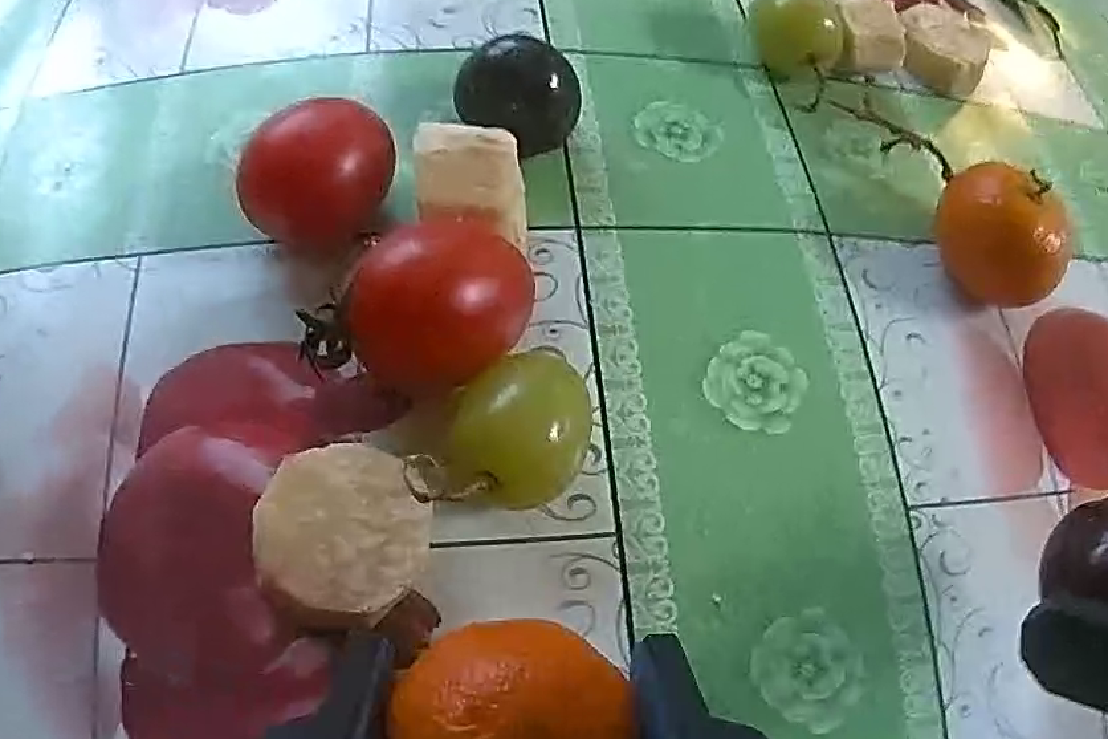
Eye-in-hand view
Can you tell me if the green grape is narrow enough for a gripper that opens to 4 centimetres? Yes.
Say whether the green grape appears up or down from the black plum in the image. Down.
